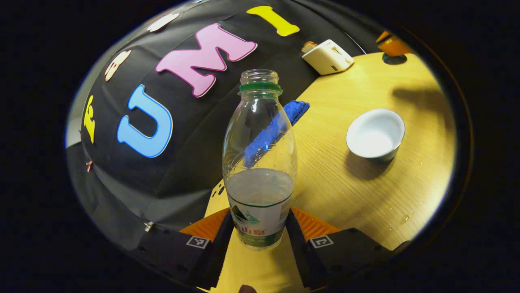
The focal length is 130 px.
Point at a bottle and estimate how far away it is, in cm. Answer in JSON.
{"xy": [258, 151], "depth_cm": 8.4}
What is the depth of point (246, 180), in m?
0.087
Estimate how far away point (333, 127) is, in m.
0.277
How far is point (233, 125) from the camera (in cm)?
8.9
